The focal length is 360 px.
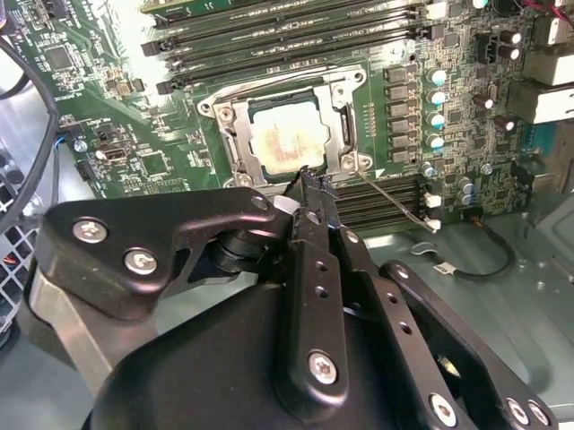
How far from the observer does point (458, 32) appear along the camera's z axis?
19.7 cm

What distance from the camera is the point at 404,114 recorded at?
0.219m

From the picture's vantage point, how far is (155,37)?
0.633 ft

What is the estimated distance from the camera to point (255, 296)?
0.268 feet

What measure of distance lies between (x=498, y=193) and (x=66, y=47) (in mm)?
292

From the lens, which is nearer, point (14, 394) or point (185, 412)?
point (185, 412)

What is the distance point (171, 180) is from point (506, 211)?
9.56 inches

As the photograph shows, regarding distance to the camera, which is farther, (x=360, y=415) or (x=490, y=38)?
(x=490, y=38)

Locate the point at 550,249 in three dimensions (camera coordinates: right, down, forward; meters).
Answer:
(0.151, 0.021, 0.201)

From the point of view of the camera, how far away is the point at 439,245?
25.3 cm

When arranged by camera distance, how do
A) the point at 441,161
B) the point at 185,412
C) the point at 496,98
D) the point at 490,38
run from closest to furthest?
1. the point at 185,412
2. the point at 490,38
3. the point at 496,98
4. the point at 441,161

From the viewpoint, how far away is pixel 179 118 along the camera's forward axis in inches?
8.71

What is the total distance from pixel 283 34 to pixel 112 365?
18.6 centimetres

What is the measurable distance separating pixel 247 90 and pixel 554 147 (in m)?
0.192

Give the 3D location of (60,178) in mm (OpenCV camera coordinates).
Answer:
(-164, -25, 258)

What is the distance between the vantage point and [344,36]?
0.197 m

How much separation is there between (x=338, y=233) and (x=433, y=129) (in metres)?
0.139

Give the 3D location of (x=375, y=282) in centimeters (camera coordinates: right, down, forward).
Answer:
(2.5, 1.9, 9.7)

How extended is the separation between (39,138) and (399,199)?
9.96 inches

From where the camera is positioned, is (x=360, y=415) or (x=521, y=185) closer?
(x=360, y=415)

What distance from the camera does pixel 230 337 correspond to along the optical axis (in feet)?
0.221

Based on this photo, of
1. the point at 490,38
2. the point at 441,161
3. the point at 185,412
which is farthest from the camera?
the point at 441,161

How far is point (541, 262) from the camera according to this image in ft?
0.683
